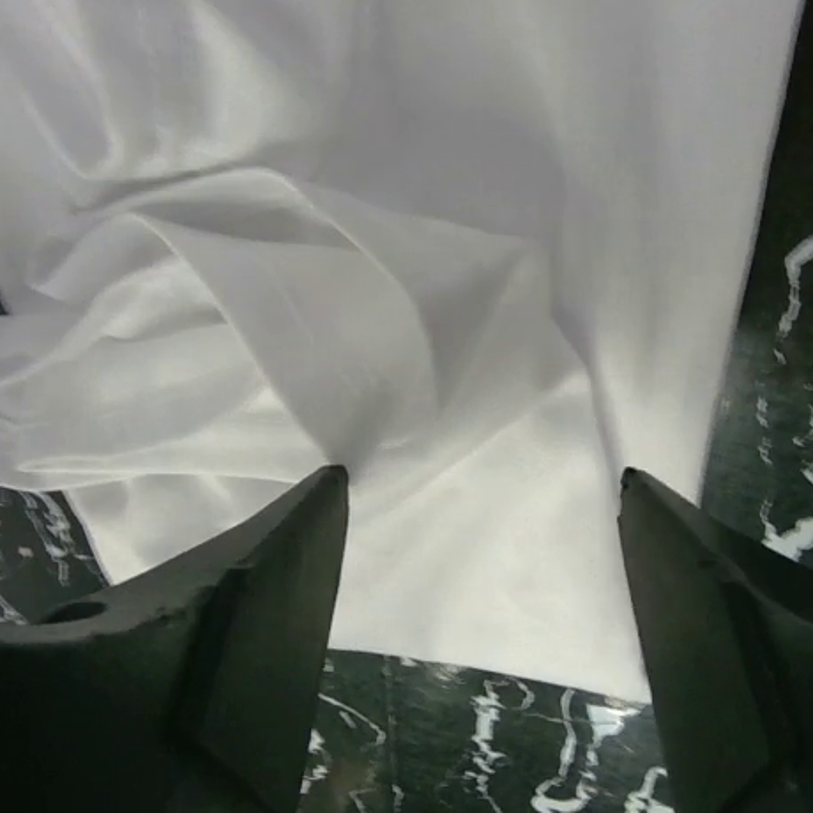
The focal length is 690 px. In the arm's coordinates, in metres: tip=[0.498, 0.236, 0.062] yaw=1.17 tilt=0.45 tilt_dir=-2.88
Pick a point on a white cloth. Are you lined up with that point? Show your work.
White cloth: at (398, 221)
Where the gripper would land: (514, 420)
Gap right in the picture ~ -0.027 m
Gap up in the picture ~ 0.048 m
Picture right, in the arm's axes = (cos(yaw), sin(yaw)) = (cos(1.17), sin(1.17)) = (0.390, 0.921)
Picture up, in the arm's axes = (-sin(yaw), cos(yaw)) = (-0.921, 0.390)
Move = gap right * picture right + gap up * picture up = -0.027 * (0.390, 0.921) + 0.048 * (-0.921, 0.390) = (-0.055, -0.006) m
Goal = tip + move = (0.498, 0.236) + (-0.055, -0.006) = (0.443, 0.230) m
Length of the move = sqrt((-0.055)**2 + (-0.006)**2) = 0.055 m
Lined up (within 0.02 m)? 0.055 >= 0.02, so no
